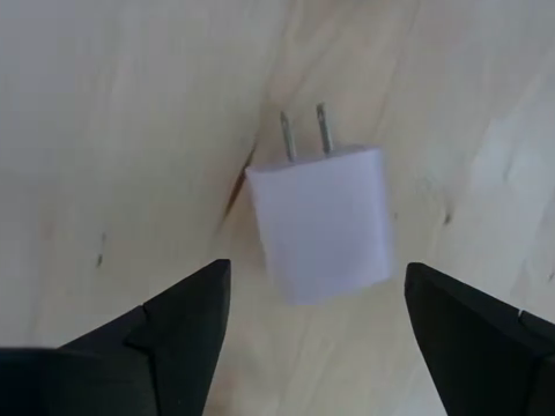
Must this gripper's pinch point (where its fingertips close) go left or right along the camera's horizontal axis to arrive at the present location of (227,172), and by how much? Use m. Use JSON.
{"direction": "left", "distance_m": 0.029}

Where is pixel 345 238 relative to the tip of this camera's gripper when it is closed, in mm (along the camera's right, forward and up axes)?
(10, 8, 11)

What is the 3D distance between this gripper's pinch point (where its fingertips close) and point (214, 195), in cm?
4.6

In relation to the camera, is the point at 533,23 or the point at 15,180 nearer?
the point at 15,180

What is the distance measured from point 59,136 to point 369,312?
131mm

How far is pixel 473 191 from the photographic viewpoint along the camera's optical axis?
0.519 feet

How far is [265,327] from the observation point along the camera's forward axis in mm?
145

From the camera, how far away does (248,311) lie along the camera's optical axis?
0.464 ft

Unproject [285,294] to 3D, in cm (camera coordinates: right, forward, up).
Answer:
(0.2, 11.8, -2.7)

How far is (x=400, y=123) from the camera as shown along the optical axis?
0.471 feet

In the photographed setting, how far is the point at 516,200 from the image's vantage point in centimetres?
16.5

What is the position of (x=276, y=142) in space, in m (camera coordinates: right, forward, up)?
(0.000, 0.133, 0.023)

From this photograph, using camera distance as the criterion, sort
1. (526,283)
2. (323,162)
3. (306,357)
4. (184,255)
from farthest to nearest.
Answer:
(526,283) → (306,357) → (184,255) → (323,162)

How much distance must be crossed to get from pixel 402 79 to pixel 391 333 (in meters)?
0.105

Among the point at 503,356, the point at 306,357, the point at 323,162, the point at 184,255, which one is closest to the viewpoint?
the point at 503,356

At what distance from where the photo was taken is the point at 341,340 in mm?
155

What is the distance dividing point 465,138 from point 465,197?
25 millimetres

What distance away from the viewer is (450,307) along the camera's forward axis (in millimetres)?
81

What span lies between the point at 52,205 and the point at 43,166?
0.48 inches

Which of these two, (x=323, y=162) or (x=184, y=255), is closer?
(x=323, y=162)

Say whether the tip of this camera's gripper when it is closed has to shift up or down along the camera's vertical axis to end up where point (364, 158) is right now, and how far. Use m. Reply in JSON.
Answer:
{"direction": "up", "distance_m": 0.035}

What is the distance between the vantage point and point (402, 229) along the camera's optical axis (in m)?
0.153

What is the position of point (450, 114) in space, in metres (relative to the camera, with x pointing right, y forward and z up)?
(0.069, 0.148, 0.037)

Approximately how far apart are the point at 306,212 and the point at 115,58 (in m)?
0.075

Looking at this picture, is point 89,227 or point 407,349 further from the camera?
point 407,349

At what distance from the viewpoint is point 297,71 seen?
130 millimetres

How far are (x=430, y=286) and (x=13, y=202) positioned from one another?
12.2cm
